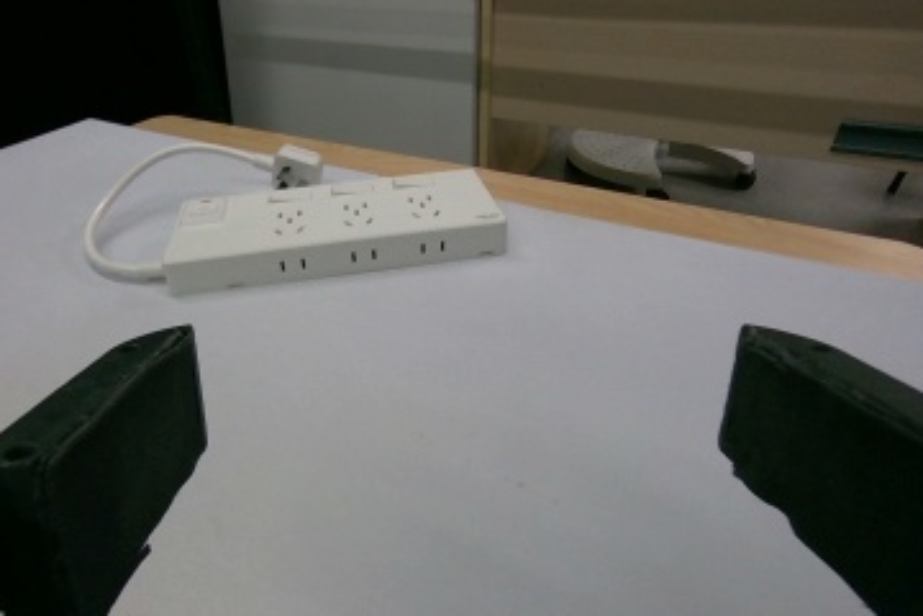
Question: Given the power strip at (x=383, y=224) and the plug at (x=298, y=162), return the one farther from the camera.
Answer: plug

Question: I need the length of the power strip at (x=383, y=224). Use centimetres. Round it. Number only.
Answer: 21

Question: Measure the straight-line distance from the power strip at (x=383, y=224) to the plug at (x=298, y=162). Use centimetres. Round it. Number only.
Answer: 11

